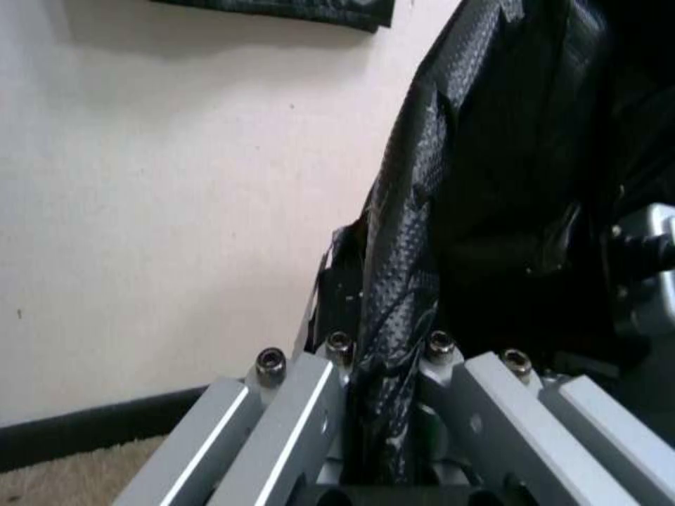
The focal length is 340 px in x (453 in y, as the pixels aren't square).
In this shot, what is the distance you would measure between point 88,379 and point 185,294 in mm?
143

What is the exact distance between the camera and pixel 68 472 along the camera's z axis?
42.7 centimetres

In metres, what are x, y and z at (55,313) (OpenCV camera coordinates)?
(-0.294, 0.044, 0.353)

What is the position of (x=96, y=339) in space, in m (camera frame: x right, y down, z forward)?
(-0.271, 0.070, 0.382)

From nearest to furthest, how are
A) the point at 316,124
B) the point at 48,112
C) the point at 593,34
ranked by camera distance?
the point at 593,34
the point at 48,112
the point at 316,124

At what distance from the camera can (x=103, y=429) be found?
0.444 metres

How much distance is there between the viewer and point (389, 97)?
0.393 m

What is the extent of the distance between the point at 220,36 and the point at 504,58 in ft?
0.873

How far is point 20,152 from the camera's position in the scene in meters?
0.288

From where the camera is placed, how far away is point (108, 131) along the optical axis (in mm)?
304

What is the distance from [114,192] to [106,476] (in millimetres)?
288

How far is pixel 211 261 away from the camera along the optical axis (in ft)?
1.280

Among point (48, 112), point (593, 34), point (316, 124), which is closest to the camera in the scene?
point (593, 34)

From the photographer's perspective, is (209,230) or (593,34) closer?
(593,34)

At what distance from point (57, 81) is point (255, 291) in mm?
241

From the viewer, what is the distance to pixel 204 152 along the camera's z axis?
342 millimetres

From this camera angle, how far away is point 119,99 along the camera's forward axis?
29.8 centimetres

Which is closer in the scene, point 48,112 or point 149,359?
point 48,112

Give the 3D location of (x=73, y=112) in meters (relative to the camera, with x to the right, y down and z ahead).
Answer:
(-0.225, -0.092, 0.289)

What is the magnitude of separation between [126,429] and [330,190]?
1.191 feet

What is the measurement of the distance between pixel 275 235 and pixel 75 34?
0.735 feet

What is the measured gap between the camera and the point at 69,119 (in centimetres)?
29.0

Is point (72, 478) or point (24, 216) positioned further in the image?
point (72, 478)
